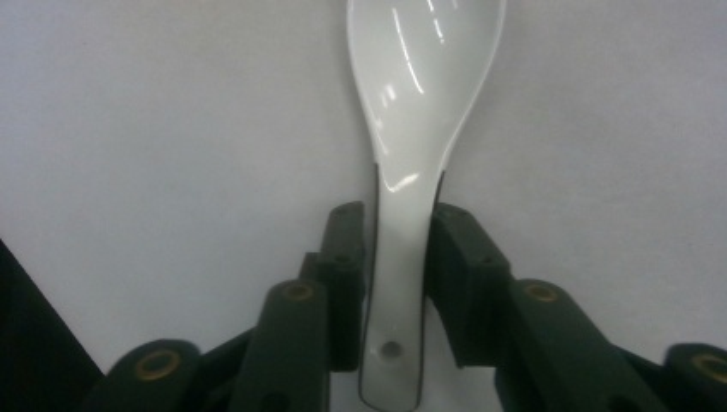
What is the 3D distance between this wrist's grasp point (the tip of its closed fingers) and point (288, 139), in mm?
42

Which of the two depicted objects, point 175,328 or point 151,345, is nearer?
point 151,345

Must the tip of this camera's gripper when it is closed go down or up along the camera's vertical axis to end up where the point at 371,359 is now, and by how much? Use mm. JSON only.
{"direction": "down", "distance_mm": 30}

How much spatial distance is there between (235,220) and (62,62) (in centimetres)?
7.5

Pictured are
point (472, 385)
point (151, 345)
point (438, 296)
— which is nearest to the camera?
point (151, 345)

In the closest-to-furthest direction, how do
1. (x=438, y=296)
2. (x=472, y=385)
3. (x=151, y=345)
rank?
(x=151, y=345), (x=438, y=296), (x=472, y=385)

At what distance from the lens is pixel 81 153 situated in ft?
0.38

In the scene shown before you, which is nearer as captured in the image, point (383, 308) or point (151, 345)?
point (151, 345)

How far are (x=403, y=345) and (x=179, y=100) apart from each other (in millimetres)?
98

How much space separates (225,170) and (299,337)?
2.88 inches

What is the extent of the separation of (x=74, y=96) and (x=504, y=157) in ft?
0.44

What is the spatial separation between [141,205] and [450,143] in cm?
9.3

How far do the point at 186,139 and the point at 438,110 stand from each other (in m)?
0.08

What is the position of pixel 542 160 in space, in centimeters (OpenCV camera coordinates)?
(5.5, -1.4, 11.4)

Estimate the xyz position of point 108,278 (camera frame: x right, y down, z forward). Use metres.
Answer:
(-0.077, 0.022, 0.112)

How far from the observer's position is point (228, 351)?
0.202 ft

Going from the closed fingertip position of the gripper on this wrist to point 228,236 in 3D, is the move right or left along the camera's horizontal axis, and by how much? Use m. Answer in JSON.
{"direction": "left", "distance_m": 0.049}

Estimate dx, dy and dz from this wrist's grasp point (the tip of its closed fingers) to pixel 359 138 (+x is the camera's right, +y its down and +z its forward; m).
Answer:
(-0.010, -0.027, 0.002)

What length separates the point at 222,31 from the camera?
117 millimetres

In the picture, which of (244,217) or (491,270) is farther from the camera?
(244,217)

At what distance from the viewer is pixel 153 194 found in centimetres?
11.3

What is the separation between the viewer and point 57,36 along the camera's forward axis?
11.7 cm

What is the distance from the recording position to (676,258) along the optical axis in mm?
112

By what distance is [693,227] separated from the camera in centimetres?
11.2

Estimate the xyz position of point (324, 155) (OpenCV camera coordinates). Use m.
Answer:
(-0.012, -0.016, 0.114)

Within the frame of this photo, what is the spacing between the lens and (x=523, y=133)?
0.12 metres

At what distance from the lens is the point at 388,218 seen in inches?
3.55
